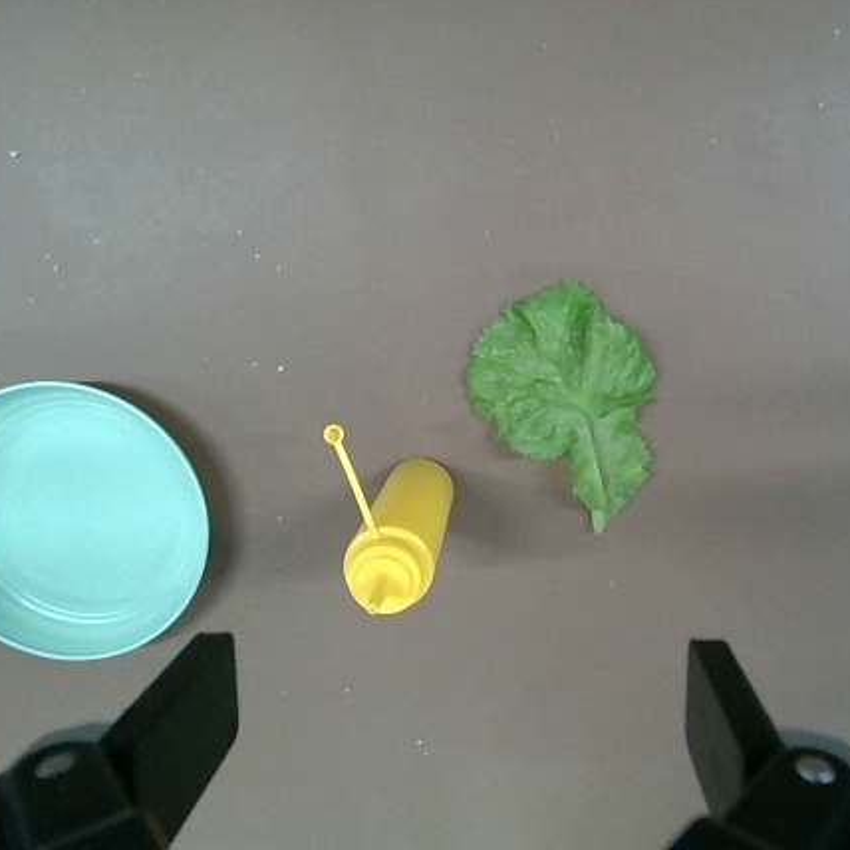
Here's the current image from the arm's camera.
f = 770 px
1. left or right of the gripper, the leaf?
right
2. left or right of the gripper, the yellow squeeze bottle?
left
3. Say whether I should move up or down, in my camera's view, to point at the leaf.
up
